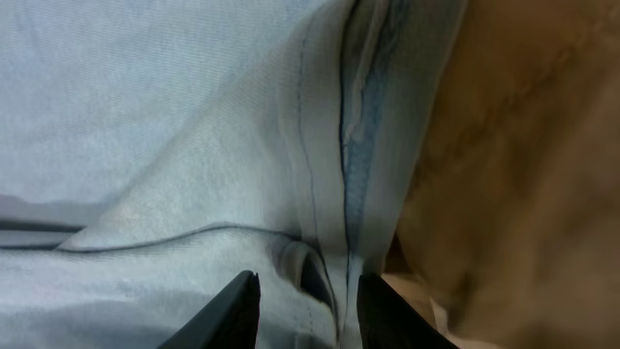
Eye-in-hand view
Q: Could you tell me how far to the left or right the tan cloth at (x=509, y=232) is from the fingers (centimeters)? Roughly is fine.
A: right by 6 centimetres
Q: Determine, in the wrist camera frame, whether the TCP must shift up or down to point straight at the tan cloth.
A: up
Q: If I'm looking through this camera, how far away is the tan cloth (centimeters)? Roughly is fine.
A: ~9 centimetres
